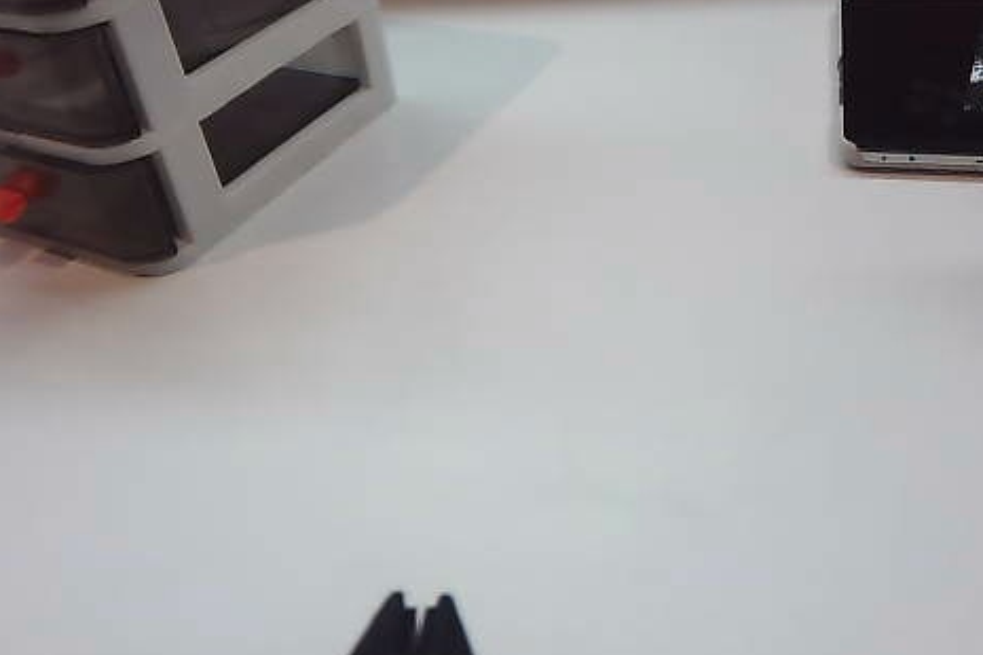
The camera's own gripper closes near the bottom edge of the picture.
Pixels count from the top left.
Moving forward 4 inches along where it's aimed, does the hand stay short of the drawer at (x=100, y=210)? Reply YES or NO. YES
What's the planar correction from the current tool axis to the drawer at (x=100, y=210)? left by 0.149 metres / down by 0.089 metres
